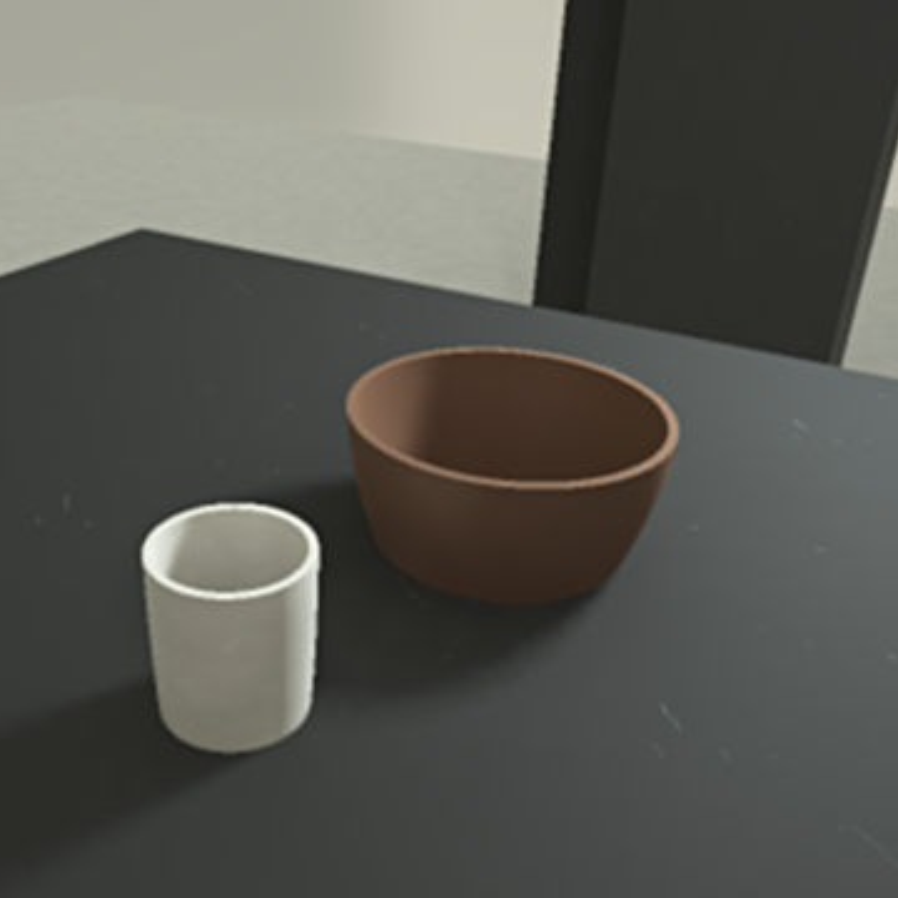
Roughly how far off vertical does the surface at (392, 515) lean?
13°.
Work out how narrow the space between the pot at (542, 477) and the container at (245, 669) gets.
61mm.
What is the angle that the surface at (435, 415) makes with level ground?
77°.
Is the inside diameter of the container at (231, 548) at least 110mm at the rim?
Nope.
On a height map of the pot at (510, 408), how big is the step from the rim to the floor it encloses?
55mm.
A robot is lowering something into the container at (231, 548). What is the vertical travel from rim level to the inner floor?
56mm.
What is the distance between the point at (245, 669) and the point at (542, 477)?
225mm.
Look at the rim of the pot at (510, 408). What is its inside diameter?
132mm.
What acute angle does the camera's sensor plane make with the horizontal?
63°.
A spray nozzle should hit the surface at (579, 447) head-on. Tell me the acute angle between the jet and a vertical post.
75°.
